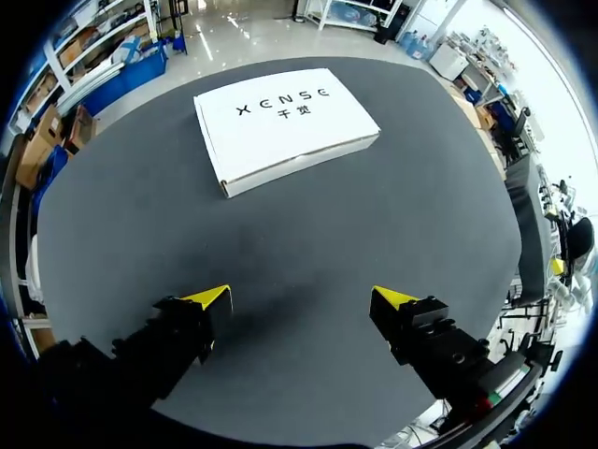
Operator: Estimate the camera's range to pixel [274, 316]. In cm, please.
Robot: 17.9 centimeters
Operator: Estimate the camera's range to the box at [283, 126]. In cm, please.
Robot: 19.0 centimeters
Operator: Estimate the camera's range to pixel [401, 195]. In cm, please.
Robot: 24.3 centimeters
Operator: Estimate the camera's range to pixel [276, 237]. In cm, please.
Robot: 20.1 centimeters
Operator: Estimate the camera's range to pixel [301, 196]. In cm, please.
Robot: 21.7 centimeters
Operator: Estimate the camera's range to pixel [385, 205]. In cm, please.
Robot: 23.4 centimeters
